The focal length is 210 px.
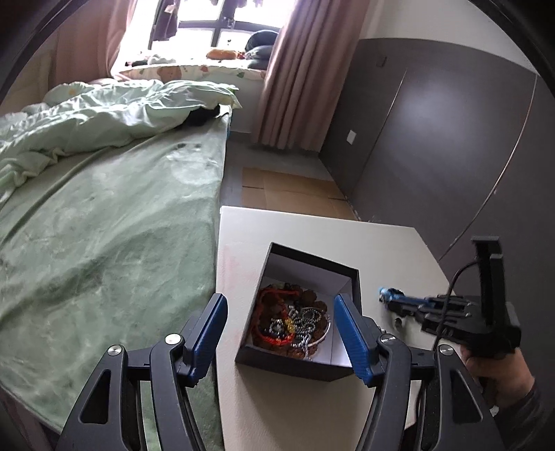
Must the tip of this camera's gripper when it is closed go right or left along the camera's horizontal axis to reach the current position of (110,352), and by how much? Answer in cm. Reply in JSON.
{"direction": "left", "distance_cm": 6.5}

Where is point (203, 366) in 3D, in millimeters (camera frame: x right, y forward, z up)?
(-30, 71, -50)

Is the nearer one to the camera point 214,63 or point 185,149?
point 185,149

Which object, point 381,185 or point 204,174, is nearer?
point 204,174

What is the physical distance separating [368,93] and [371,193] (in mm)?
680

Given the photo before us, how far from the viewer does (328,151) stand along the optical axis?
5.217 ft

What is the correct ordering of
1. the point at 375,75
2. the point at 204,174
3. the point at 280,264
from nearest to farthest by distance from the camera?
1. the point at 280,264
2. the point at 204,174
3. the point at 375,75

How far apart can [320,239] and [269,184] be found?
0.990 metres

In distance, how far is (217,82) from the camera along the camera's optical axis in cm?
121.9

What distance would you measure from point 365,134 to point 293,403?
1.366m

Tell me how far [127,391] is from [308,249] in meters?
0.287

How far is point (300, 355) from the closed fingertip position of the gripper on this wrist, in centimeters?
9.1

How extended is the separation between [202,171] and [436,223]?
2.734ft

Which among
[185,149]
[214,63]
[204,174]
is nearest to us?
[204,174]

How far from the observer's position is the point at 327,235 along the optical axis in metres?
0.346

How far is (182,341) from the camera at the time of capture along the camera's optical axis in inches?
2.83

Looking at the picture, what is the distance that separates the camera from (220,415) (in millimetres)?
139

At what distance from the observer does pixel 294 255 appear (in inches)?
8.91

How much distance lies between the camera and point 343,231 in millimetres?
366

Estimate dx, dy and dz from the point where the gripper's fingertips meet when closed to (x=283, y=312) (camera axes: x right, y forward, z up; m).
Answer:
(0.005, 0.076, -0.037)

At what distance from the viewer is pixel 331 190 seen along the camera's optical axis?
1402 mm

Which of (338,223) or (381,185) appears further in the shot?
(381,185)

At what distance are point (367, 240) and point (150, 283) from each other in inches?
13.63

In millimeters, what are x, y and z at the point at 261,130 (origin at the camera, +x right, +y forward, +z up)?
(-136, 1483, 854)

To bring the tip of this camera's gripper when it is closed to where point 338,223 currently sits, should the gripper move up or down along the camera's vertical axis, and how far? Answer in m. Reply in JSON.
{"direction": "up", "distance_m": 0.066}

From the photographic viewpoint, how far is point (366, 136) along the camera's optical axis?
1121mm

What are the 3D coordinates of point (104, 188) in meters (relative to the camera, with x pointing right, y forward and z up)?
(-0.326, 0.291, 0.100)
